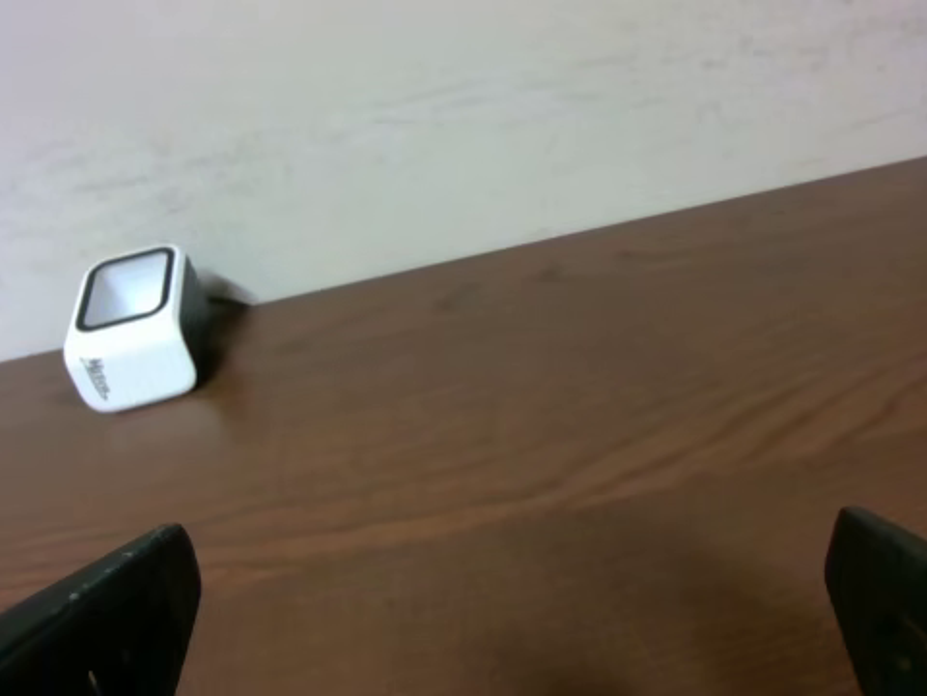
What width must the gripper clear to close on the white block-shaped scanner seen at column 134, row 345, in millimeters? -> 112 mm wide.
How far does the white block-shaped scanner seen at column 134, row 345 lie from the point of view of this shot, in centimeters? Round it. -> About 46 cm.
